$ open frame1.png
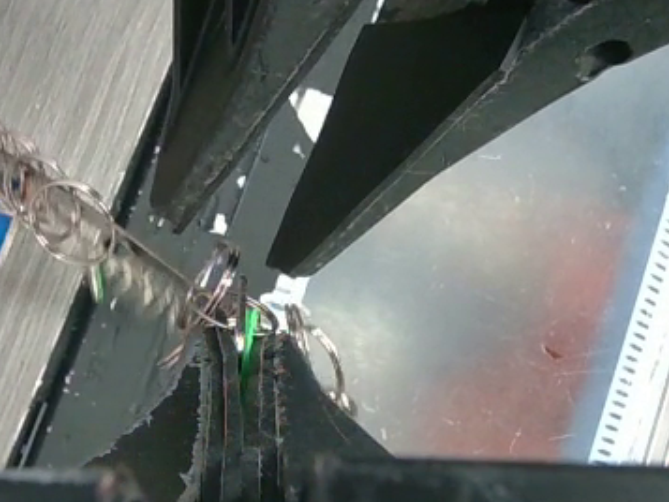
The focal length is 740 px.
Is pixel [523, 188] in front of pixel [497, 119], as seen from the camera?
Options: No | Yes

No

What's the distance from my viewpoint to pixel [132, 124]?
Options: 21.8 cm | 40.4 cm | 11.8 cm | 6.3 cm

40.4 cm

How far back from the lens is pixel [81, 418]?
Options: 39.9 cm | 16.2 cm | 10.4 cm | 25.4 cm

39.9 cm

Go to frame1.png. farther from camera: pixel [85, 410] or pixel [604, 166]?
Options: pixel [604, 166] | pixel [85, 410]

pixel [604, 166]

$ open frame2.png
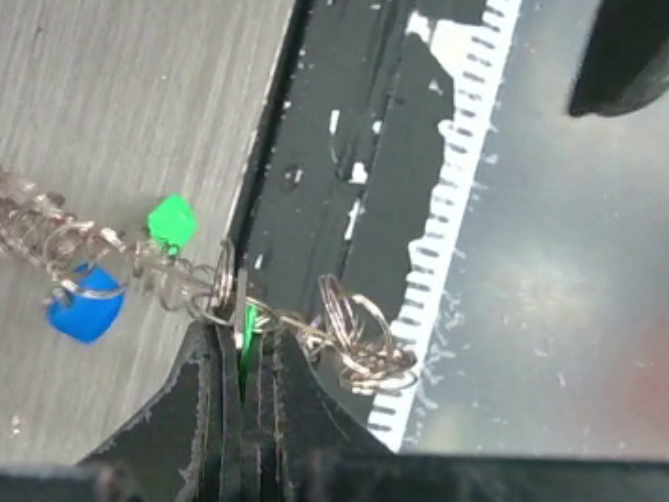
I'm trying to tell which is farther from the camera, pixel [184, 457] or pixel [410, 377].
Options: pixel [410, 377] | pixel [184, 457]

pixel [410, 377]

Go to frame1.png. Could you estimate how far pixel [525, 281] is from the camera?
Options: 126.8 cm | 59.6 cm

59.6 cm

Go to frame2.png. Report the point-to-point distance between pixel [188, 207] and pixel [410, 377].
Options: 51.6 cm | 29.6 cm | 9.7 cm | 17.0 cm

17.0 cm

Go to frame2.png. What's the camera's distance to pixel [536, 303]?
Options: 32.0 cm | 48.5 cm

48.5 cm

